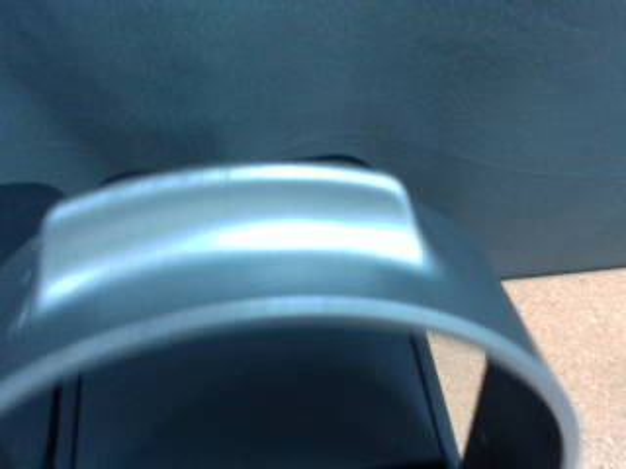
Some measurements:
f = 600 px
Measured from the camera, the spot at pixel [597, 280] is 58.3cm away.
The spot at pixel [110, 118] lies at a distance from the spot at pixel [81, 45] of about 5.4cm.
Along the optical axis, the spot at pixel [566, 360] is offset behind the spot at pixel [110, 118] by 18.0cm.
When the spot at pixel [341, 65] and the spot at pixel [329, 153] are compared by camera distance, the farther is the spot at pixel [329, 153].
